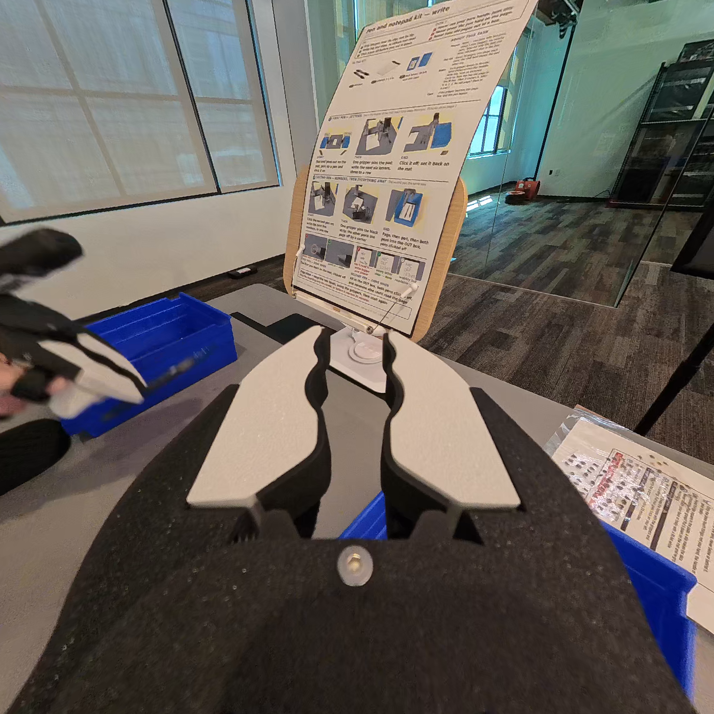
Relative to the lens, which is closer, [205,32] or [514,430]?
[514,430]

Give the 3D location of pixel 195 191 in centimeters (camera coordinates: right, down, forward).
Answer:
(-148.4, -152.6, 275.9)

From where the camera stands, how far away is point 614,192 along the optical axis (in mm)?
4973

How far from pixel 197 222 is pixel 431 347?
2.459m

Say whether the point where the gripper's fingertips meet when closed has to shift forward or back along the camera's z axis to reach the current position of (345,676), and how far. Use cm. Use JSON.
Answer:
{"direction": "back", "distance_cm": 10.4}

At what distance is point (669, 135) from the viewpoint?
433.7 centimetres

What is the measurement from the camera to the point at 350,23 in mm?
3310

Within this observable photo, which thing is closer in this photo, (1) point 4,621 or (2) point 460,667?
(2) point 460,667

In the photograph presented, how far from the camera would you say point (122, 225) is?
7.861ft

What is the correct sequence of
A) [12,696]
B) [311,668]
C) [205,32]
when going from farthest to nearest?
[205,32] > [12,696] > [311,668]

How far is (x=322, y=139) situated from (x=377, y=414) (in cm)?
46.5

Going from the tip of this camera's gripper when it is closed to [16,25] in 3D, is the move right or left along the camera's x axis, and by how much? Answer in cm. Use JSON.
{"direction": "left", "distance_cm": 201.9}

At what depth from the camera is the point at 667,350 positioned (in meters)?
1.780

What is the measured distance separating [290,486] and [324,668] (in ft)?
0.102

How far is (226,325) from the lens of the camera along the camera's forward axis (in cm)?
58.2

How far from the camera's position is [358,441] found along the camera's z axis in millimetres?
454

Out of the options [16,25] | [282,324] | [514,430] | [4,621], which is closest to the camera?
[514,430]

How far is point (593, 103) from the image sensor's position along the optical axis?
4.764 metres

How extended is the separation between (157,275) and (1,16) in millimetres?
1587

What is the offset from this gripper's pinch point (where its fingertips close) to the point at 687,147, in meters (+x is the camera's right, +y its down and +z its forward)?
(4.678, -2.956, 4.098)

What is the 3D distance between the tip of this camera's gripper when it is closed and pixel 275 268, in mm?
3470

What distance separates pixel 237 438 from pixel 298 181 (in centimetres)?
58.2

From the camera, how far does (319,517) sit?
0.366 meters

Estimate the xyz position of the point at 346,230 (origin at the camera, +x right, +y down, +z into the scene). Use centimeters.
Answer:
(-1.7, -20.1, 47.8)

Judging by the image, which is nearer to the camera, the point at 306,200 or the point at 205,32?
the point at 306,200

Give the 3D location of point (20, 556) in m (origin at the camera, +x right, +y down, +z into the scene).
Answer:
(-0.386, 0.229, 0.344)

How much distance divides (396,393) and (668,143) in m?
6.960
